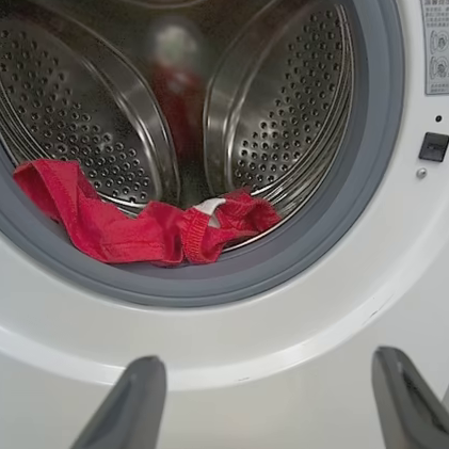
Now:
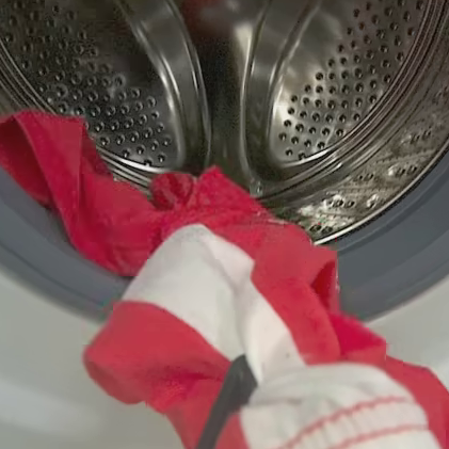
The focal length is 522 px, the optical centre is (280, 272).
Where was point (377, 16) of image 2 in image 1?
[304, 77]
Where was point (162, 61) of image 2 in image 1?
[139, 121]
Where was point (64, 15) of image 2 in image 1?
[62, 91]
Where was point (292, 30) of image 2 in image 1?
[237, 92]
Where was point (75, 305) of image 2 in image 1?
[73, 282]
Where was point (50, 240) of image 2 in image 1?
[56, 237]
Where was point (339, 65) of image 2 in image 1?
[278, 116]
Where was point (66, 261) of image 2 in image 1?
[67, 251]
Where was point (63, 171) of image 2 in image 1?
[64, 195]
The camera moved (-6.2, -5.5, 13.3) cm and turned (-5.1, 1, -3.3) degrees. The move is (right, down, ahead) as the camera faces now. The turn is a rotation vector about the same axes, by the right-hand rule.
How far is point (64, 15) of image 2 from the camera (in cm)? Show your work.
Same point in image 1: (62, 91)
Lens distortion: too large to triangulate
Depth ≈ 41.2 cm
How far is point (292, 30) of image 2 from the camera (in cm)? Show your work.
Same point in image 1: (237, 92)
Lens distortion: small
Without the rotation = (237, 92) rotated by (5.1, -1, 3.3) degrees = (238, 35)
Shift in x = 238 - 292 = -54 px
Pixels from centre = 238 - 280 = -42 px
Depth = (focal length · move right - pixels from centre · move ahead) / shift = (522 · (-6.2) - (-42) · 13.3) / (-54) = (-3236.4 - (-558.6)) / (-54) = -2677.8 / (-54) = 49.6 cm
